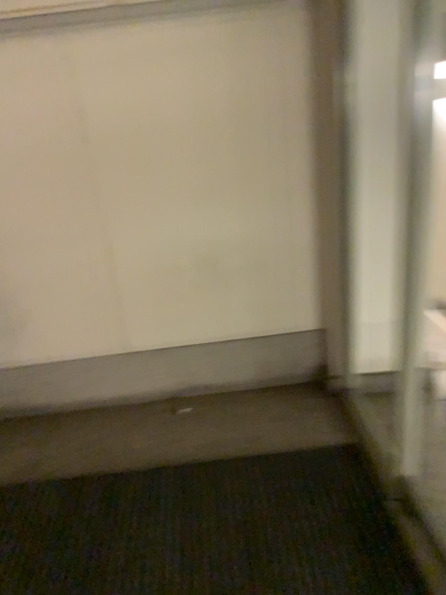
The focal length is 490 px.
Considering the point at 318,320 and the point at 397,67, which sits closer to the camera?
the point at 397,67

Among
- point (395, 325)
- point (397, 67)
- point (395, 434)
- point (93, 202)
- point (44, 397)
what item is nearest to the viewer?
point (397, 67)

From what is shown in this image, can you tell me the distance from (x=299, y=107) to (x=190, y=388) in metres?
1.41

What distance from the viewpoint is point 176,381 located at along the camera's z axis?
2.45 meters

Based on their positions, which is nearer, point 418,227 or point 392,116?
point 418,227

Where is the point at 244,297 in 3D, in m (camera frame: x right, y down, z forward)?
(0.10, 0.03, 2.30)

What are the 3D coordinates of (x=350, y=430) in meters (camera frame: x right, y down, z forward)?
(0.55, 0.60, 2.10)

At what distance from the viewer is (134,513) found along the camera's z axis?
5.92 ft

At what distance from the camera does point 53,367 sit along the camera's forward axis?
241cm

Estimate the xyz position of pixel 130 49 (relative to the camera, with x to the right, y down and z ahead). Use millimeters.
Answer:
(-355, -935, 1888)

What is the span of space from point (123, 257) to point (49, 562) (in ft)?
3.97

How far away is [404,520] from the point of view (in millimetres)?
1636

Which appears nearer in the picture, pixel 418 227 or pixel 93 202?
pixel 418 227

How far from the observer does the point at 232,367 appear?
2434 mm

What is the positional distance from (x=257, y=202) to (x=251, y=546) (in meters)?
1.34

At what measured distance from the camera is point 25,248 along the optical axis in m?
2.17

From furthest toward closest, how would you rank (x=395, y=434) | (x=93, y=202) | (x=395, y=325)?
1. (x=395, y=325)
2. (x=93, y=202)
3. (x=395, y=434)

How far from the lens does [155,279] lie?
2252 millimetres

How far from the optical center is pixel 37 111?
1.96m

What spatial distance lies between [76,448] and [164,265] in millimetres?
909

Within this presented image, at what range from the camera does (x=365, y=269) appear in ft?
7.13

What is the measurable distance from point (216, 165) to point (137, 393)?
3.91 feet

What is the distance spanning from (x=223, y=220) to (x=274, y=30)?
772 millimetres
